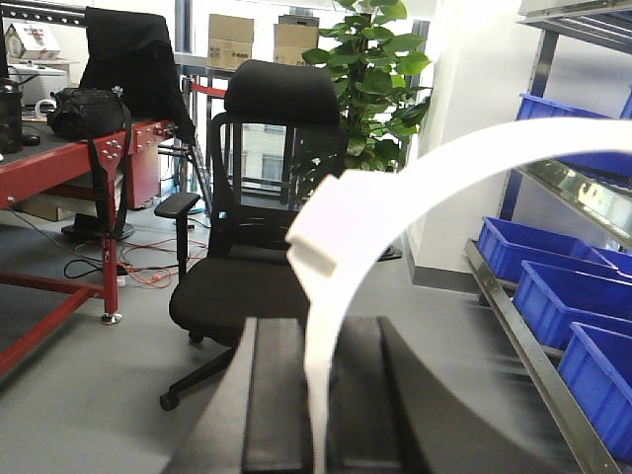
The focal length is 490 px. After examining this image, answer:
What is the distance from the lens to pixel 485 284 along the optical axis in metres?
1.921

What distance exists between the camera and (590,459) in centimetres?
111.6

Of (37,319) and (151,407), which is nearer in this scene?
(151,407)

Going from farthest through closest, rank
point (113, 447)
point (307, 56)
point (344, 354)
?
1. point (307, 56)
2. point (113, 447)
3. point (344, 354)

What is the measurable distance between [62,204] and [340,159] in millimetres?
1065

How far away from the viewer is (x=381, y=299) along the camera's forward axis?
232.3cm

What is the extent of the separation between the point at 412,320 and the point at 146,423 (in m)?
1.178

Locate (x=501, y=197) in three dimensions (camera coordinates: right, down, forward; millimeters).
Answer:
(867, -106, 2239)

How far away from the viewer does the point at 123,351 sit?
71.34 inches

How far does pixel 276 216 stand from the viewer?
172.3 centimetres

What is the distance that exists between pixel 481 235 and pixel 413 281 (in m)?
0.499

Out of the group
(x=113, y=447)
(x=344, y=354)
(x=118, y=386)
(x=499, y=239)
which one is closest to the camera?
(x=344, y=354)

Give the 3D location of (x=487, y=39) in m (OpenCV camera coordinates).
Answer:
(0.738, -0.756, 2.063)

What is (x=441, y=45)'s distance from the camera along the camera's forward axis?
2523 mm

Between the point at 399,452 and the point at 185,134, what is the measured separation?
7.577 ft

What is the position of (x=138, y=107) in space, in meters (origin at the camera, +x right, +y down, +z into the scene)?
(-0.727, -0.477, 2.078)

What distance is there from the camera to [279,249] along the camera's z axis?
1.764 meters

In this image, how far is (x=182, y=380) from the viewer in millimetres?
1571

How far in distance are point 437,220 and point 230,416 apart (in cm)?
233.8

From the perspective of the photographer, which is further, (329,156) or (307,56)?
(307,56)

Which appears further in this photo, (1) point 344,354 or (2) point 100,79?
(2) point 100,79

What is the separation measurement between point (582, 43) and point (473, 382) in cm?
142.0

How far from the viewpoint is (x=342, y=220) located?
9.7cm
